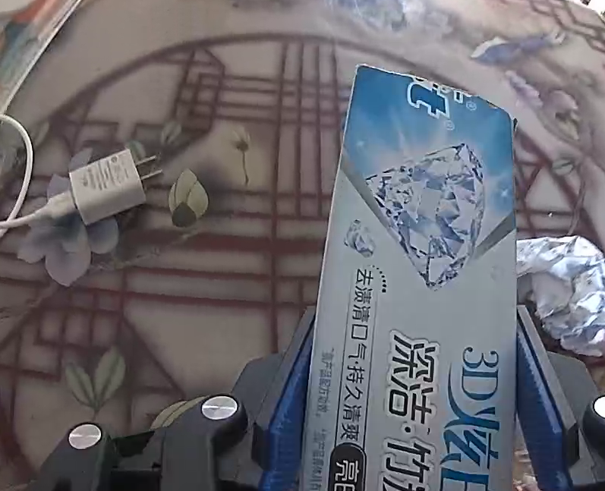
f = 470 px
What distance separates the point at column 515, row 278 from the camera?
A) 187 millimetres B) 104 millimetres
B)

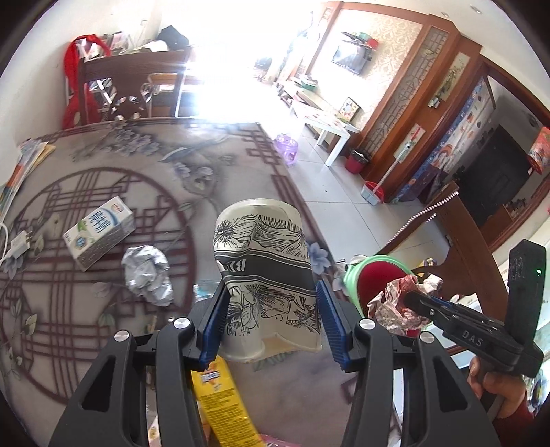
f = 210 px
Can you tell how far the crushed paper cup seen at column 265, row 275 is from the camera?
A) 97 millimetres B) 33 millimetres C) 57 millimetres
A)

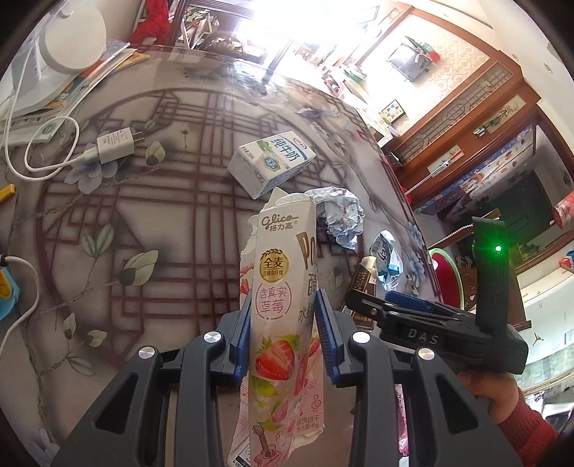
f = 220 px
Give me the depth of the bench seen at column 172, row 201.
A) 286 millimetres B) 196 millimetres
B)

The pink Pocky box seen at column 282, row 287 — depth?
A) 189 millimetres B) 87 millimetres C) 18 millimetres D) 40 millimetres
B)

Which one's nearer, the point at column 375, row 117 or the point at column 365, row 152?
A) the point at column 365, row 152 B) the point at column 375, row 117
A)

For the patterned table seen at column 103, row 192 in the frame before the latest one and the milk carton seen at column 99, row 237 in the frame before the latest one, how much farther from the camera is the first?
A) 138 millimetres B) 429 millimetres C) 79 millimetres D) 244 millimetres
C)

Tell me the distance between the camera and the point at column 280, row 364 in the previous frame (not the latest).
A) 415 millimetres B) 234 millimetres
B)

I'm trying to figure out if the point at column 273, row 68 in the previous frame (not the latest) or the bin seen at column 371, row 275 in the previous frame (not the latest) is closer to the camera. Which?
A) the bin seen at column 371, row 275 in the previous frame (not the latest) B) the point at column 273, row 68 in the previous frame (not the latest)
A)

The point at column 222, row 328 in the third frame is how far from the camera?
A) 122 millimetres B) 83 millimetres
B)

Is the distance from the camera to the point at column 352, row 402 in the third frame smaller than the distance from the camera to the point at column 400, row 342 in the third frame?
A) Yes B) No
B)

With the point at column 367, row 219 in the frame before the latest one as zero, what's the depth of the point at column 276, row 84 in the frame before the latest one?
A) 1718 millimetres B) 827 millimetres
A)

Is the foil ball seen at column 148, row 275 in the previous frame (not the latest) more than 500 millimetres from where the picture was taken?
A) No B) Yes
A)

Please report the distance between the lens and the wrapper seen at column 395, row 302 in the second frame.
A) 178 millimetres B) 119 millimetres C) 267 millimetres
A)

